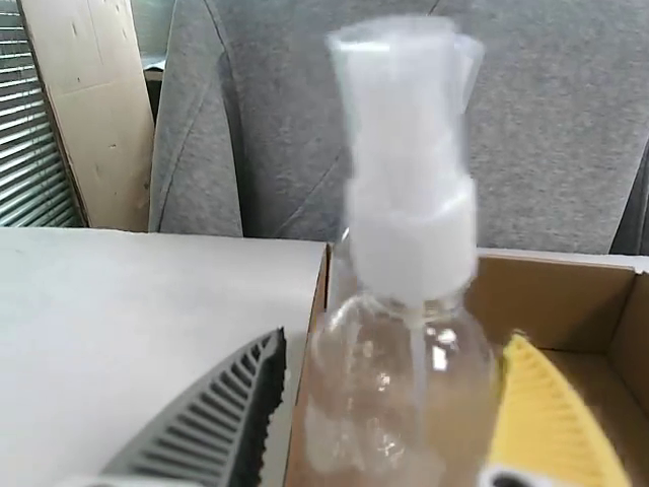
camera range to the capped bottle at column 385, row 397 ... 91mm
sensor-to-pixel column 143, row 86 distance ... 1313mm
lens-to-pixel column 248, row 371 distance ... 102mm
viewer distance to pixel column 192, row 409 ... 88mm
